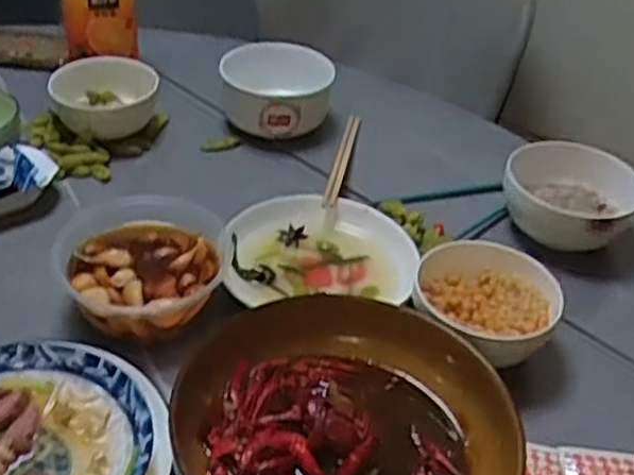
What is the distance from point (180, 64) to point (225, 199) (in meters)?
0.209

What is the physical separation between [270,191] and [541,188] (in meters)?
0.293

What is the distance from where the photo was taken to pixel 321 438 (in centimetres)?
55.7

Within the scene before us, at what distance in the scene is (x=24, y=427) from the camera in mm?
554

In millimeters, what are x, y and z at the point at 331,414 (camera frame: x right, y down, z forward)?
(10, 123, 563)

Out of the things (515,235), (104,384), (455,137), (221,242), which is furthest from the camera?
(455,137)

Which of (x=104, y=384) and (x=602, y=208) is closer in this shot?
(x=104, y=384)

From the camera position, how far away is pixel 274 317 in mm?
625

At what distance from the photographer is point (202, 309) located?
0.660 metres

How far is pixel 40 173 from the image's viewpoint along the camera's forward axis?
2.623 feet

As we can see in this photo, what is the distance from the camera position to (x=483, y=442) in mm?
559

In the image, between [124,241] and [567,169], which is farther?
[567,169]

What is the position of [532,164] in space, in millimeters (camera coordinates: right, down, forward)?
(221, -75, 837)

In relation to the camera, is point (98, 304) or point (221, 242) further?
point (221, 242)

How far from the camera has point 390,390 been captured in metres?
0.613

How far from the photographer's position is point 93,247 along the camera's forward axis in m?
0.683

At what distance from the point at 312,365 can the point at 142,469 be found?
0.159 meters

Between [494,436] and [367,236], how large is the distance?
0.856ft

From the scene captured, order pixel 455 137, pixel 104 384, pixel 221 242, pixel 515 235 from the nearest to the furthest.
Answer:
pixel 104 384 → pixel 221 242 → pixel 515 235 → pixel 455 137

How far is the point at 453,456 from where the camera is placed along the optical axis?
0.574 metres

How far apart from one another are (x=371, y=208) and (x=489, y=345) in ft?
0.696

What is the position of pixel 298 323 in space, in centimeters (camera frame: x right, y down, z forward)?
(-1.4, 6.7, 62.8)

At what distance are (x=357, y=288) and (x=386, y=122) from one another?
0.360m
